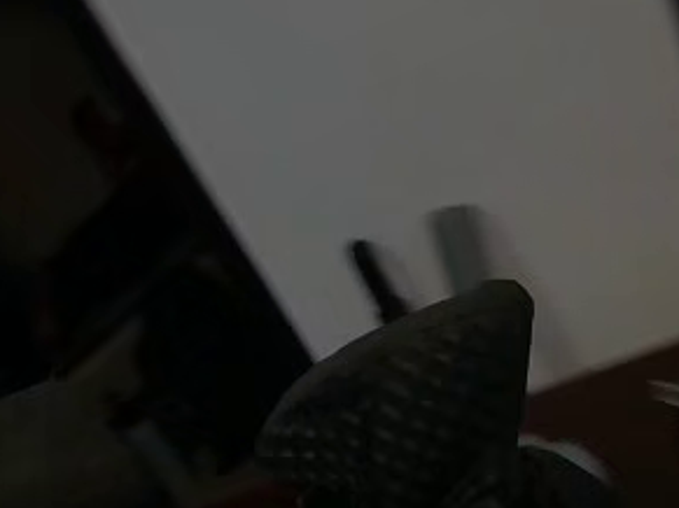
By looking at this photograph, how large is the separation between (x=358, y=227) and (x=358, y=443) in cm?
44.9

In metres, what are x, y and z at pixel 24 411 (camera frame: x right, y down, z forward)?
(-0.043, 0.022, 0.127)

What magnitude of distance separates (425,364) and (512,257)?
433 millimetres

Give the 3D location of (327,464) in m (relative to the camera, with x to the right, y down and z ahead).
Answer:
(-0.001, 0.023, 0.099)

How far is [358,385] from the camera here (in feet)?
0.321

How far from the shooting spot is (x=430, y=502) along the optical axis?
94 millimetres

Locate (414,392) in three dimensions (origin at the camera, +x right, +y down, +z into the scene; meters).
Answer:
(0.008, 0.014, 0.096)

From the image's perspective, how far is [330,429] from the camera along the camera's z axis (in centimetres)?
10.0

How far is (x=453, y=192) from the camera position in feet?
1.682

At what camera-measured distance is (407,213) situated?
0.529m

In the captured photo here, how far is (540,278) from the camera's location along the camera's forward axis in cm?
52.1

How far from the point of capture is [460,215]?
1.701 ft

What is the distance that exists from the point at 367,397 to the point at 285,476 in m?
0.015

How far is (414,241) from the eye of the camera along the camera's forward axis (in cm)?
53.6

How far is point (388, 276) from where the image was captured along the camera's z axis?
0.552 meters
